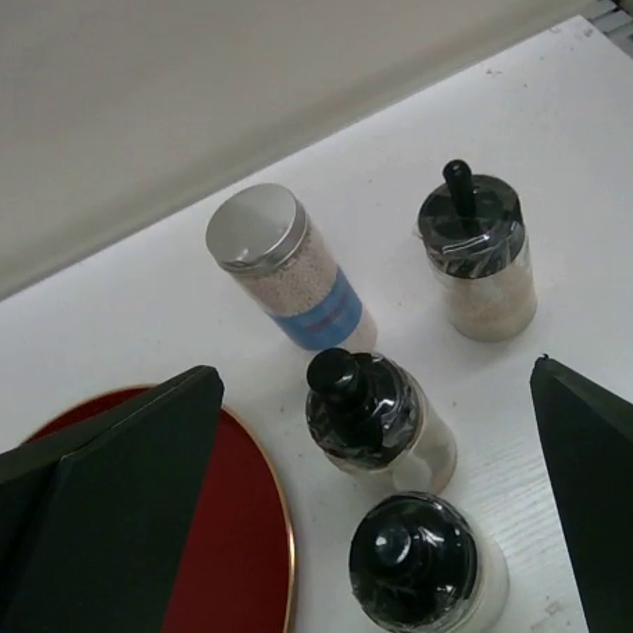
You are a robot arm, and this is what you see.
What's the left-right separation from the fingertips to the adjacent black-capped shaker at <372, 421>? Give it in cm.
-> Left: 0.4 cm
How far ahead along the tool axis is the adjacent black-capped shaker at <372, 421> from the TCP?
a: 1.6 cm
b: 0.9 cm
c: 4.8 cm
d: 2.8 cm
-> c
